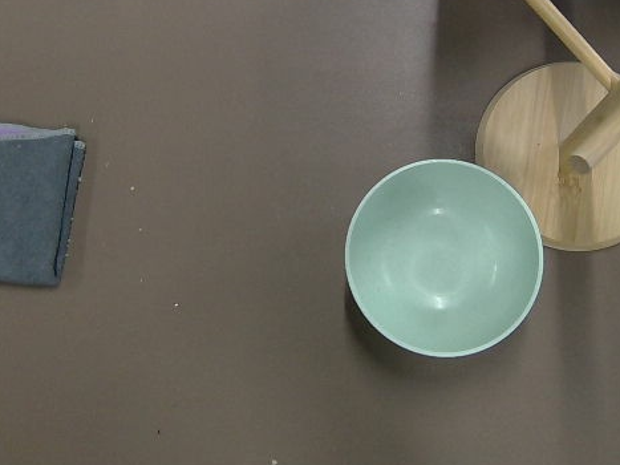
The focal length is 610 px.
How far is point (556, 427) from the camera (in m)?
0.444
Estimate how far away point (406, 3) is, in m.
0.524
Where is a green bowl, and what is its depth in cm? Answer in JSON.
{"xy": [445, 255], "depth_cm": 46.5}
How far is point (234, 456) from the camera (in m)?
0.451
